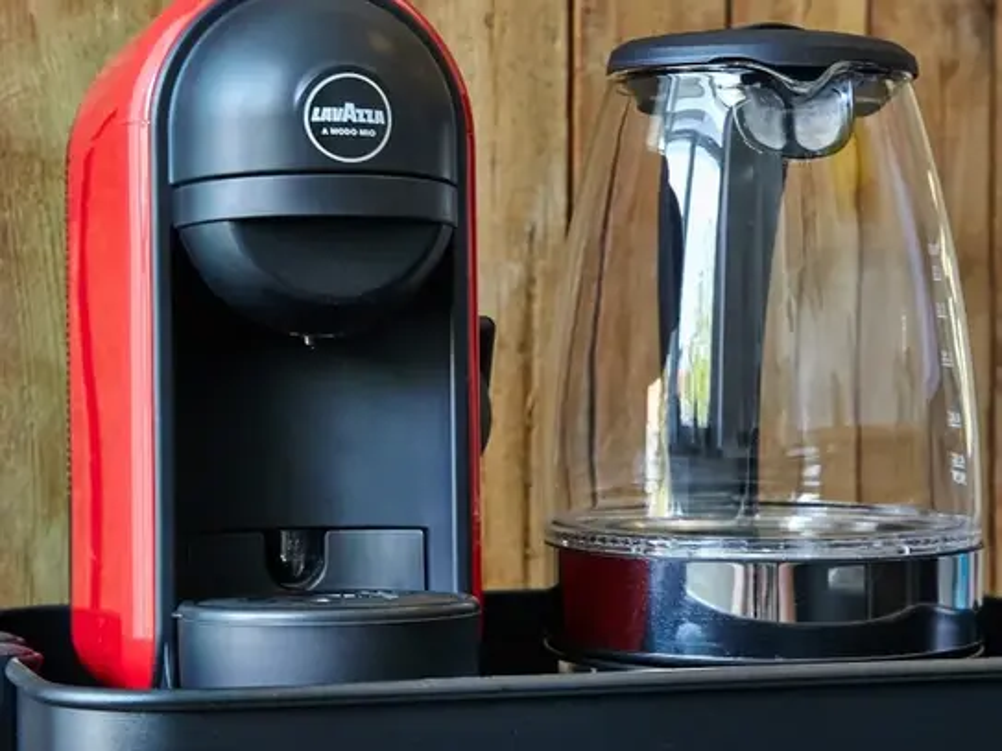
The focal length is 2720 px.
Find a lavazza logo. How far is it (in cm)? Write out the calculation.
Pixel: (347, 117)
Opposite edges: (320, 82), (377, 154)
Apparent size = sqrt((377 - 320)^2 + (154 - 82)^2) = 92 px
Actual size ≈ 3.1 cm
Depth = focal length * actual size / apparent size = 2720 * 3.1 / 92 = 91.7 cm
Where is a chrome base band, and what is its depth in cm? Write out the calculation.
Pixel: (766, 611)
Opposite edges: (560, 611), (977, 607)
Apparent size = sqrt((977 - 560)^2 + (611 - 607)^2) = 417 px
Actual size ≈ 15.5 cm
Depth = focal length * actual size / apparent size = 2720 * 15.5 / 417 = 101.1 cm
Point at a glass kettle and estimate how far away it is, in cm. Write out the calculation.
Pixel: (763, 364)
Opposite edges: (757, 26), (768, 657)
Apparent size = sqrt((768 - 757)^2 + (657 - 26)^2) = 631 px
Actual size ≈ 27.1 cm
Depth = focal length * actual size / apparent size = 2720 * 27.1 / 631 = 116.8 cm
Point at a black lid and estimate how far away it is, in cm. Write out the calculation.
Pixel: (763, 50)
Opposite edges: (615, 50), (914, 58)
Apparent size = sqrt((914 - 615)^2 + (58 - 50)^2) = 299 px
Actual size ≈ 11.5 cm
Depth = focal length * actual size / apparent size = 2720 * 11.5 / 299 = 104.6 cm
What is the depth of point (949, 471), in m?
1.217
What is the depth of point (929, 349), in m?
1.203
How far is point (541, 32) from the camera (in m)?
1.307
